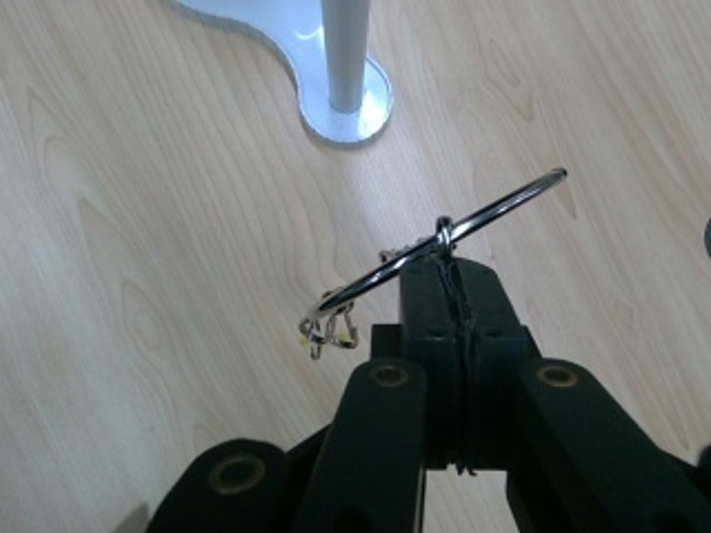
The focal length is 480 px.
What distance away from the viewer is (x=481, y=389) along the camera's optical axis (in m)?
0.077

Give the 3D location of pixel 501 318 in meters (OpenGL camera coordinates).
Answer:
(0.025, -0.009, -0.081)

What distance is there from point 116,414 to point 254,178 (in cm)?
16.3

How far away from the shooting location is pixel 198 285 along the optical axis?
0.995ft

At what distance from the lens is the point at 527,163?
31.0cm

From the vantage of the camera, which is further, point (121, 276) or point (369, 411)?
point (121, 276)

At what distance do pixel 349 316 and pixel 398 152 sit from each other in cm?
10.9

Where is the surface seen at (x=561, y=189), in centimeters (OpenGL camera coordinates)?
(13.7, 5.1, -31.0)

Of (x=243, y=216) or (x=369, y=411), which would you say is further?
(x=243, y=216)

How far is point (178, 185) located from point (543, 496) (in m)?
0.288

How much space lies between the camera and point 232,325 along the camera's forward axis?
0.303m

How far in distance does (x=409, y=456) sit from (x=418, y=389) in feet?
0.045

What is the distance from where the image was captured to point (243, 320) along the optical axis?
303 mm

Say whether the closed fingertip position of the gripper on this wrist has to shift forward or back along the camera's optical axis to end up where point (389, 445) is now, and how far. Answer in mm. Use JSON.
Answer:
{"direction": "back", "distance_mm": 54}

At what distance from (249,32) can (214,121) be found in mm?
60

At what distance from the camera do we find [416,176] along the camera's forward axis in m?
0.308

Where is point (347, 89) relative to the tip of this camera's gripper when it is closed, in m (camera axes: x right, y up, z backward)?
(-0.023, 0.103, -0.153)

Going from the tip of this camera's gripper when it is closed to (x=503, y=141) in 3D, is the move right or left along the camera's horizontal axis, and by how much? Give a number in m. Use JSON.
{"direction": "right", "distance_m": 0.078}

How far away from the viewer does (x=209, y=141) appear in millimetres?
306

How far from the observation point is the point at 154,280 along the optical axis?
30.3 cm

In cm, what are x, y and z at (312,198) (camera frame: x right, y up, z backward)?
(-2.6, 4.2, -30.7)

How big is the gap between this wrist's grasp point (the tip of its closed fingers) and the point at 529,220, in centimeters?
22.3

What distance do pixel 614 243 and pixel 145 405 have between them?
31.5 cm

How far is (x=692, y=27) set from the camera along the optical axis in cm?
31.5
